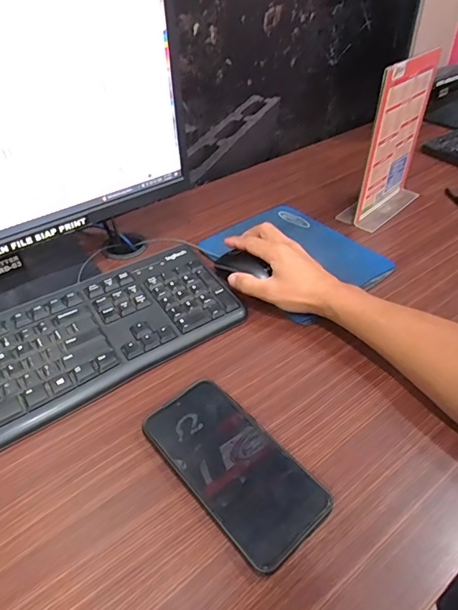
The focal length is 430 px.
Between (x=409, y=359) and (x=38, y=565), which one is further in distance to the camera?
(x=409, y=359)

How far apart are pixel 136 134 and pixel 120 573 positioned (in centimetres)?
44.8

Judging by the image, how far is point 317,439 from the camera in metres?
0.385

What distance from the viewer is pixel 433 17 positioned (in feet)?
3.057

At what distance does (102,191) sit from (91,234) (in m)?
0.143

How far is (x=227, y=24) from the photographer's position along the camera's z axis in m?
0.655

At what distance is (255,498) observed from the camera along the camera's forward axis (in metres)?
0.338

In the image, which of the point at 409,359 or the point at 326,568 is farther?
the point at 409,359

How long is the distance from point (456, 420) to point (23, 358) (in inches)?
16.27

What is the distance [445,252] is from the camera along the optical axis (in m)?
0.602

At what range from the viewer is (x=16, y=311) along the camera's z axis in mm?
476

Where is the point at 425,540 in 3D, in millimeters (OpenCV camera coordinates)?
(148, 177, 325)

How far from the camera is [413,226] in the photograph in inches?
26.68

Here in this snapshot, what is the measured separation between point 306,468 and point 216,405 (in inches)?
3.76

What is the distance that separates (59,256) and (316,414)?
15.61 inches

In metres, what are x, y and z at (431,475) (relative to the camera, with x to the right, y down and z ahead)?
(0.169, 0.143, 0.361)

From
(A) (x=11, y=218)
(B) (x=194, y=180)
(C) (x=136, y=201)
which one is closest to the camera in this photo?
(A) (x=11, y=218)

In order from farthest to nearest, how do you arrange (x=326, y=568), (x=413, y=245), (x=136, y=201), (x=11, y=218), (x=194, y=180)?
(x=194, y=180)
(x=413, y=245)
(x=136, y=201)
(x=11, y=218)
(x=326, y=568)

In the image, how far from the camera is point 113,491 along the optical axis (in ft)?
1.154

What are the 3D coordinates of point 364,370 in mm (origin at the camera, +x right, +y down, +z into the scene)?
(139, 67, 443)

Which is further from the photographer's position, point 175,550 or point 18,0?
point 18,0

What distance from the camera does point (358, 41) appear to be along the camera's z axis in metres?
0.860

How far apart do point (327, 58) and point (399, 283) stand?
51.6cm
